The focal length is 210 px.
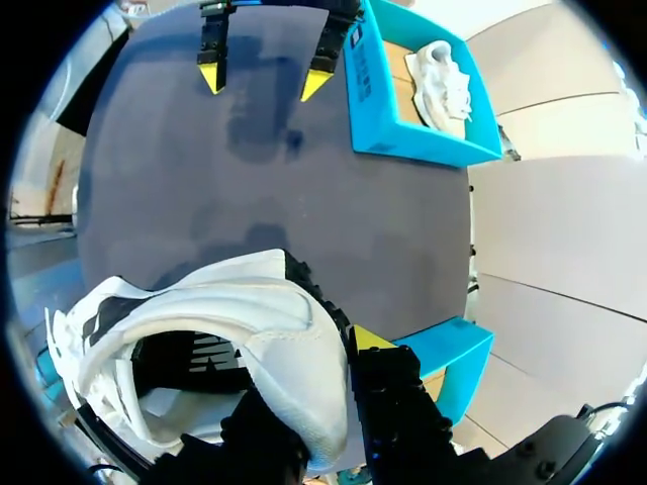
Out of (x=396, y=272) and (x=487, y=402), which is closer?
(x=396, y=272)

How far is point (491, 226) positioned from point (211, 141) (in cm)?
163.4

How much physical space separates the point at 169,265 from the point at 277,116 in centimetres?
32.3

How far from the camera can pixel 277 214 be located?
1.112 feet

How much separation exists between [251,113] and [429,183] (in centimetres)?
39.0

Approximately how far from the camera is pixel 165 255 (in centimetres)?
28.0

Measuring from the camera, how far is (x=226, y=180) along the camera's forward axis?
304 millimetres

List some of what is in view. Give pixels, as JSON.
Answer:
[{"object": "shoe", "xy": [203, 323]}]

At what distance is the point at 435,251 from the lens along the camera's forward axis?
1.487ft

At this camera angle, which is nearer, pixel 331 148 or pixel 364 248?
pixel 331 148

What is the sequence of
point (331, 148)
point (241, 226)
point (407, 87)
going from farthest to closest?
point (407, 87), point (331, 148), point (241, 226)

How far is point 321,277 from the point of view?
1.233 ft

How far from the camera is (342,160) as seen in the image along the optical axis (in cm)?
36.2

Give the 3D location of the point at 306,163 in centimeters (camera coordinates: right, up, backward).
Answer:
(-5.3, 14.7, -34.3)

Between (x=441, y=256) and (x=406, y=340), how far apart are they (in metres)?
0.213

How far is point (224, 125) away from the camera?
11.31 inches

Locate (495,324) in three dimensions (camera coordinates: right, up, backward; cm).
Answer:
(131.9, -63.5, -133.4)

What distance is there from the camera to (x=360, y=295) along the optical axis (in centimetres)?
40.5
